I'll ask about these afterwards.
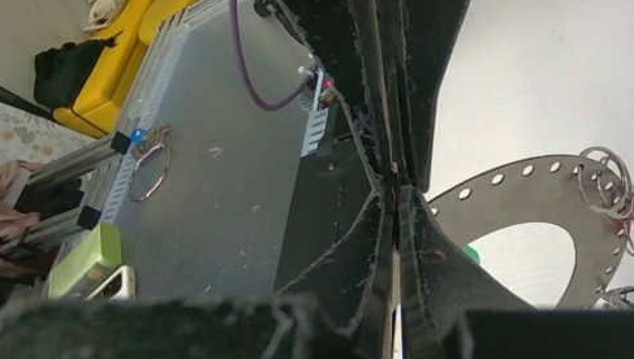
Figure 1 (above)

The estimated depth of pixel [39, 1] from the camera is 106.0 in.
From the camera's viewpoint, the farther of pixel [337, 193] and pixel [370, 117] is pixel [337, 193].
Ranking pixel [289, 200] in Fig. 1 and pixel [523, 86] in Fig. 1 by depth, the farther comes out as pixel [289, 200] in Fig. 1.
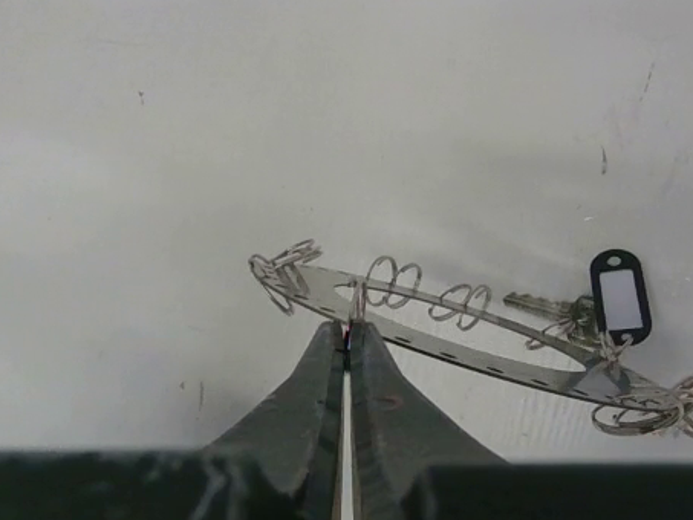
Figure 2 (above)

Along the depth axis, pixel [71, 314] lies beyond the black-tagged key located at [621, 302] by 7.2 in.
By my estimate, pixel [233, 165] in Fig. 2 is 16.6 in from the camera.
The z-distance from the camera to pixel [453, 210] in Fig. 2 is 13.5 in.
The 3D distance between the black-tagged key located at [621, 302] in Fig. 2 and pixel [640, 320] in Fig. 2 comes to 0.4 in.
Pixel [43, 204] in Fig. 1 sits 38.9 in from the camera.
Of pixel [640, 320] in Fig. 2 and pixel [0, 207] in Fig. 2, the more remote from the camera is pixel [0, 207] in Fig. 2.
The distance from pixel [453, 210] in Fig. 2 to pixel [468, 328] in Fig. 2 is 2.4 in.
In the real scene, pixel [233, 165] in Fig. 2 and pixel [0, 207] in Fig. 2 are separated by 9.5 in, point to point.
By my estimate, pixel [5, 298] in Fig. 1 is 40.0 in from the camera.
